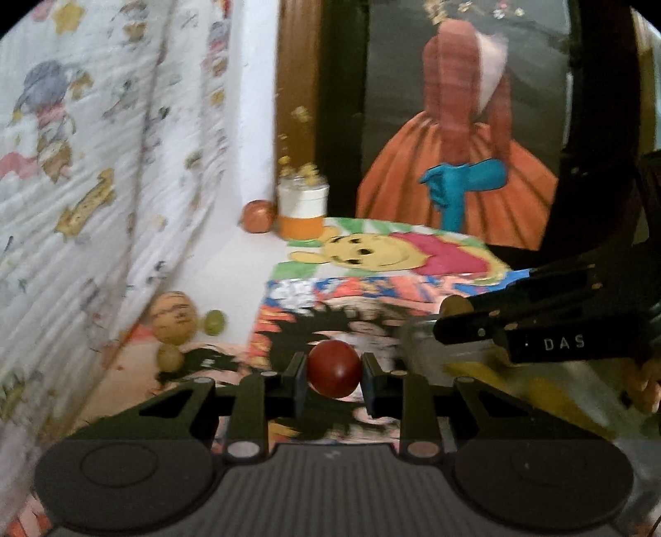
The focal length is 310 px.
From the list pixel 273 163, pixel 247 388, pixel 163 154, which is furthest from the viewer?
pixel 273 163

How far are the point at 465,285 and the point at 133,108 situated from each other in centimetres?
42.0

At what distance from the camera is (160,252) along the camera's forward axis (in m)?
0.285

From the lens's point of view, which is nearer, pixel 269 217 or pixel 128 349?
pixel 128 349

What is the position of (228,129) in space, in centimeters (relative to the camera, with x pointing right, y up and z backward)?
(-18.2, 27.0, -45.9)

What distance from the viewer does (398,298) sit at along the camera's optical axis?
0.368 m

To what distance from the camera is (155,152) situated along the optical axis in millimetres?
257

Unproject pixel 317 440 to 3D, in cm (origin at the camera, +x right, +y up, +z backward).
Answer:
(-1.2, -11.2, -20.3)

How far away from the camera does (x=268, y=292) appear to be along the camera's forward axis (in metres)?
0.376

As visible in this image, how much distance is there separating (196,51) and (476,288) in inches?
18.48

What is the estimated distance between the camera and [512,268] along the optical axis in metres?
0.861

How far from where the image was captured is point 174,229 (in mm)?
303

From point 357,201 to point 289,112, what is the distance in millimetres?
350

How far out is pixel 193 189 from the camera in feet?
1.051

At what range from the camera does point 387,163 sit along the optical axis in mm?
745

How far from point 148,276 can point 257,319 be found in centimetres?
12.8

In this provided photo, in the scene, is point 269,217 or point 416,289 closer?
point 416,289

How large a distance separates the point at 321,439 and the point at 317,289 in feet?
0.687

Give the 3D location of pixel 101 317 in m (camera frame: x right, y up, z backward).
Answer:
(-0.189, -0.025, -0.196)

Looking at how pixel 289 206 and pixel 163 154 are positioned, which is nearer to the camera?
pixel 163 154

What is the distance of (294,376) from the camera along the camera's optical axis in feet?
0.357

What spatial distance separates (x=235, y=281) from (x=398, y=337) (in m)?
0.226

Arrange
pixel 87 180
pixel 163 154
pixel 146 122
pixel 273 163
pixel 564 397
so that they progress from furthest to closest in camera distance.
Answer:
pixel 273 163
pixel 163 154
pixel 146 122
pixel 564 397
pixel 87 180
